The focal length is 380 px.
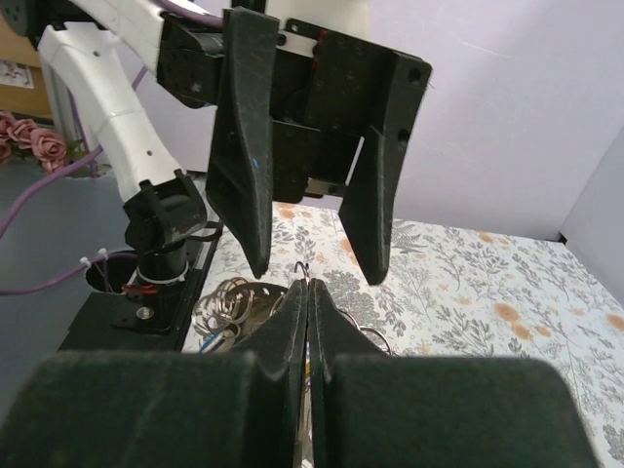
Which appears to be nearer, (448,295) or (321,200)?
(448,295)

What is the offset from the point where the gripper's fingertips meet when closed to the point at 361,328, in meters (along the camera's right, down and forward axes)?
(0.067, 0.101, 0.364)

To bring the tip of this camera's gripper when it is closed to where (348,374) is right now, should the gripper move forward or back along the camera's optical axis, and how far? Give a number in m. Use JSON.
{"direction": "back", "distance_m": 0.116}

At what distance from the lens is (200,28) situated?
29.0 cm

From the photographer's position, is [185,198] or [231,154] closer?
[231,154]

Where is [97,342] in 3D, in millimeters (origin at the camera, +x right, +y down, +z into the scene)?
(-242, 118, 428)

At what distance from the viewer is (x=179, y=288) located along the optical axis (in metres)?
0.51

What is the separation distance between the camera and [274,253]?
24.32 inches

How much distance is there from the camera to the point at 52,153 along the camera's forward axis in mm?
665

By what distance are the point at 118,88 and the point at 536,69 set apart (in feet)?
2.24

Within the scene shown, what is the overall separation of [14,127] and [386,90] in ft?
2.41

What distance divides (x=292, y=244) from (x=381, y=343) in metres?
0.23

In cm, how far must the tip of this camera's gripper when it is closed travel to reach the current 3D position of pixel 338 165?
10.7

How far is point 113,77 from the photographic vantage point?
42.0 cm

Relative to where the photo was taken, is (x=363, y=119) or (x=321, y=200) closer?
(x=363, y=119)

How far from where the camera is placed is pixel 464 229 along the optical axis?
2.606 ft

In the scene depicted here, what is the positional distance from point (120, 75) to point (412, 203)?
60.4cm

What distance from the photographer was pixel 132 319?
1.497ft

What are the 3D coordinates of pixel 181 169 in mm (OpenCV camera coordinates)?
(-156, -83, 458)

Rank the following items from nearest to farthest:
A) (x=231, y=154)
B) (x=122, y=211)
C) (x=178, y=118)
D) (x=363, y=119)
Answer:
(x=231, y=154) < (x=363, y=119) < (x=122, y=211) < (x=178, y=118)

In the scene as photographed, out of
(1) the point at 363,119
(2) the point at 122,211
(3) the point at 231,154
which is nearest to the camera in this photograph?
(3) the point at 231,154

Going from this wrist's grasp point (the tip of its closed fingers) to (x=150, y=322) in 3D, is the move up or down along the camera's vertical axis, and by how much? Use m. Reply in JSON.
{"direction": "down", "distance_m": 0.082}

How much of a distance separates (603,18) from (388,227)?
2.389 ft

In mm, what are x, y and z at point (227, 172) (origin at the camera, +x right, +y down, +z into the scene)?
(-43, -34, 196)

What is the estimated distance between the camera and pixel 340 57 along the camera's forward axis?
0.638ft

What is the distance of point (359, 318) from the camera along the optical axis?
52.9cm

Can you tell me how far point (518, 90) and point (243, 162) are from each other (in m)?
0.71
